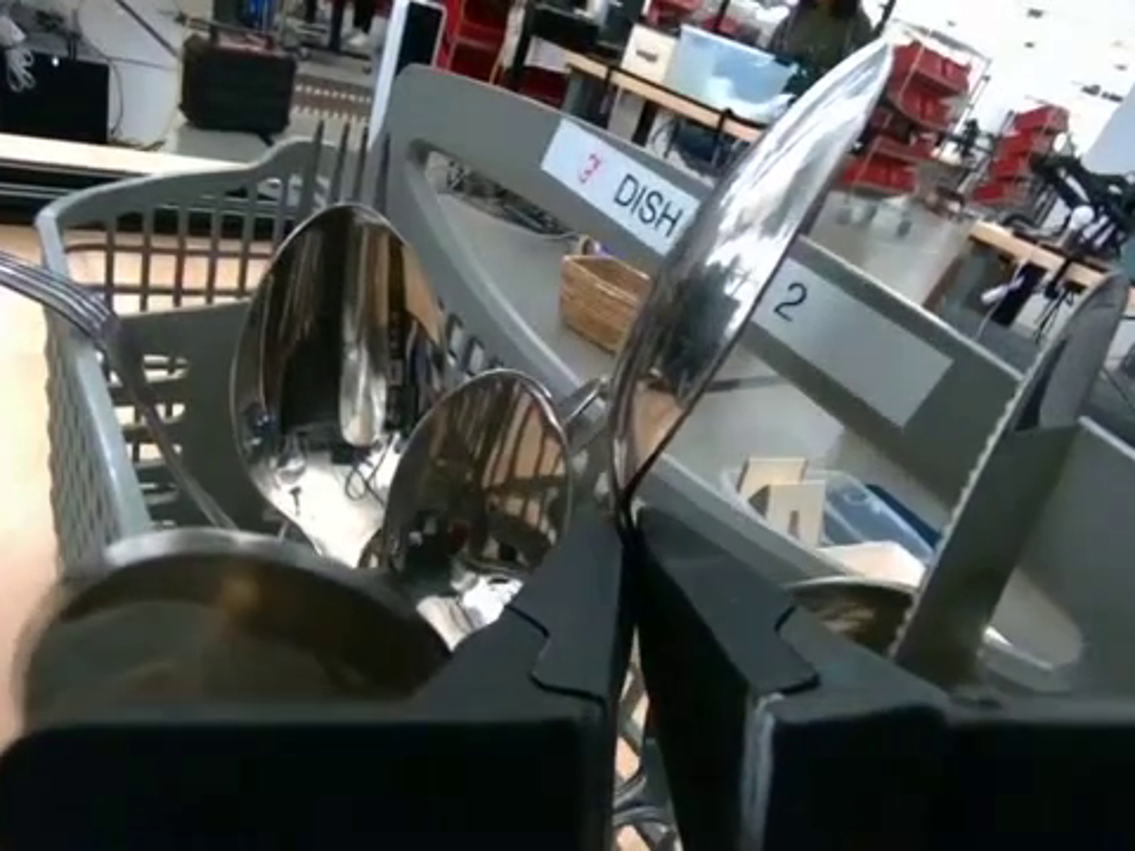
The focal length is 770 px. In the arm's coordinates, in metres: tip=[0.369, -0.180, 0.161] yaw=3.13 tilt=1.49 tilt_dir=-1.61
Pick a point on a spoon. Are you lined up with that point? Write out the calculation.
Spoon: at (743, 213)
Spot straight below the gripper: (614, 550)
Gap right in the image ~ 0.002 m
Gap up in the image ~ 0.007 m
Image right, in the arm's axes = (cos(yaw), sin(yaw)) = (cos(3.13), sin(3.13)) = (-1.000, 0.012)
Image up, in the arm's axes = (-sin(yaw), cos(yaw)) = (-0.012, -1.000)
Move = gap right * image right + gap up * image up = 0.002 * (-1.000, 0.012) + 0.007 * (-0.012, -1.000) = (-0.002, -0.007) m
Goal = tip + move = (0.369, -0.180) + (-0.002, -0.007) = (0.367, -0.187) m
Distance to move = sqrt((-0.002)**2 + (-0.007)**2) = 0.007 m
Lined up (within 0.02 m)? 0.007 < 0.02, so yes
